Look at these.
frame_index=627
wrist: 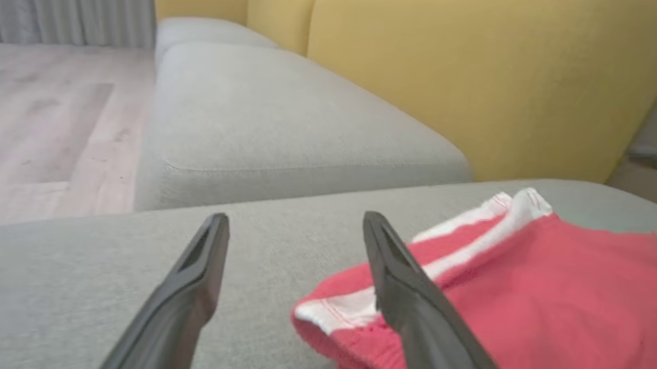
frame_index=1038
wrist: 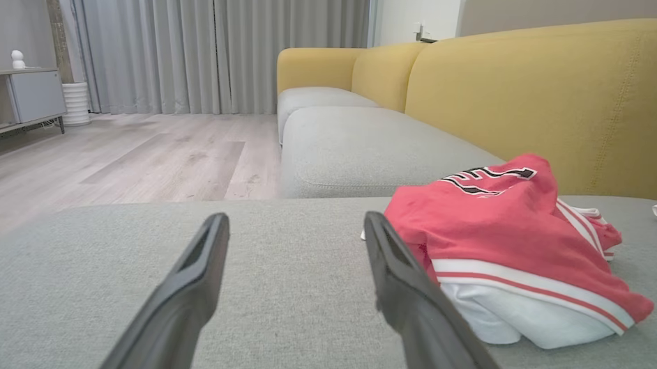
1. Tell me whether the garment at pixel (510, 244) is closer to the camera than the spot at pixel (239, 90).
yes
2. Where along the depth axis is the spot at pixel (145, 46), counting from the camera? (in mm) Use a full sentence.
The camera is separated from the spot at pixel (145, 46) by 3384 millimetres.
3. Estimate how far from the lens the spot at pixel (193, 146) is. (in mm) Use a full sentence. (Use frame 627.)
The spot at pixel (193, 146) has a depth from the camera of 467 millimetres.
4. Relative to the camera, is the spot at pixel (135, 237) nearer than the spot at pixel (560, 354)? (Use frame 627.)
no
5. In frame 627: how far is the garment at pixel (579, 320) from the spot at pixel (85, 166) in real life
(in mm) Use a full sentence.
The 3D distance between the spot at pixel (85, 166) and the garment at pixel (579, 320) comes to 1262 millimetres.
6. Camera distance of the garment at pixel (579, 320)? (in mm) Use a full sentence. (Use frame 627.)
The camera is separated from the garment at pixel (579, 320) by 180 millimetres.
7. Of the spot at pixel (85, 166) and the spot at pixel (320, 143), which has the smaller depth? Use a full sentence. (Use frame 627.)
Of the spot at pixel (85, 166) and the spot at pixel (320, 143), the lower depth value goes to the spot at pixel (320, 143).
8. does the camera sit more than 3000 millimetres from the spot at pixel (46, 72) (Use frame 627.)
no
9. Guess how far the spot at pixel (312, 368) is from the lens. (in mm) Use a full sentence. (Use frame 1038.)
The distance from the camera to the spot at pixel (312, 368) comes out to 220 millimetres.
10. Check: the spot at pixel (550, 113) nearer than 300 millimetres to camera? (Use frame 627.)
no
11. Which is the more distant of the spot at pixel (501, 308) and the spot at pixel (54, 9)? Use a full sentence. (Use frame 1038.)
Of the pair the spot at pixel (501, 308) and the spot at pixel (54, 9), the one farther out is the spot at pixel (54, 9).
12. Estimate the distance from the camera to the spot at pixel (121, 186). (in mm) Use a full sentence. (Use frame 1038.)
Seen from the camera, the spot at pixel (121, 186) lies at a depth of 1525 millimetres.
